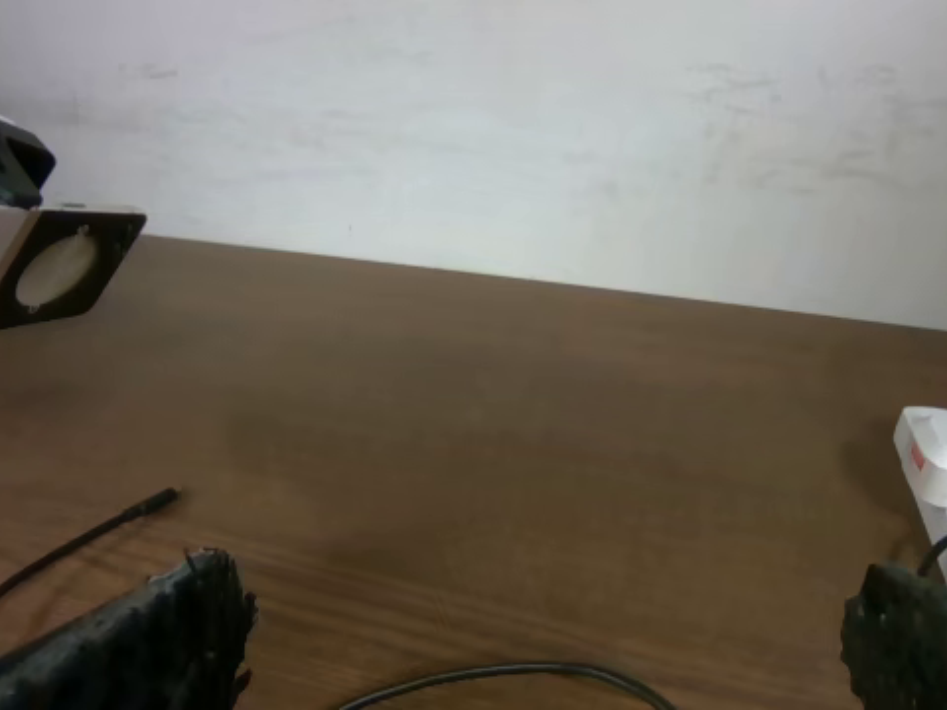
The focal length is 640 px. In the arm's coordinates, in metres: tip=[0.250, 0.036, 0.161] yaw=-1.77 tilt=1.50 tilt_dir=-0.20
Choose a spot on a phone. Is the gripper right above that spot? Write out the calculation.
Phone: at (48, 267)
Spot straight below the gripper: below the image
Error right in the image ~ -0.239 m
Error up in the image ~ 0.212 m
Image right, in the arm's axes = (cos(yaw), sin(yaw)) = (cos(-1.77), sin(-1.77)) = (-0.198, -0.980)
Image up, in the arm's axes = (-sin(yaw), cos(yaw)) = (0.980, -0.198)
Move = error right * image right + error up * image up = -0.239 * (-0.198, -0.980) + 0.212 * (0.980, -0.198) = (0.255, 0.192) m
Goal = tip + move = (0.250, 0.036) + (0.255, 0.192) = (0.505, 0.228) m
Distance to move = sqrt(0.255**2 + 0.192**2) = 0.319 m
Lined up (within 0.02 m)? 0.319 >= 0.02, so no
